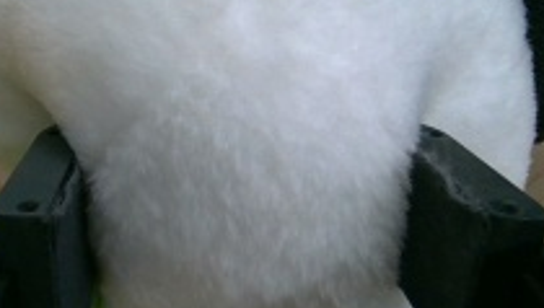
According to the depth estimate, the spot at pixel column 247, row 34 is 7.6 centimeters from the camera.
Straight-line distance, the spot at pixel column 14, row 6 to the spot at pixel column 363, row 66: 5.2 centimeters.
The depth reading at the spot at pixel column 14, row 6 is 8.0 centimeters.
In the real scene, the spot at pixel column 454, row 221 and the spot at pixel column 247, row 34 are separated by 3.5 centimeters, point to point.
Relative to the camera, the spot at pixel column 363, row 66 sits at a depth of 8.0 centimeters.
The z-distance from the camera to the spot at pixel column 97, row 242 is 8.0 centimeters.
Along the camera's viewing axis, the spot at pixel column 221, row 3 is 7.6 centimeters out.
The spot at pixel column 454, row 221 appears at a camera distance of 7.4 centimeters.
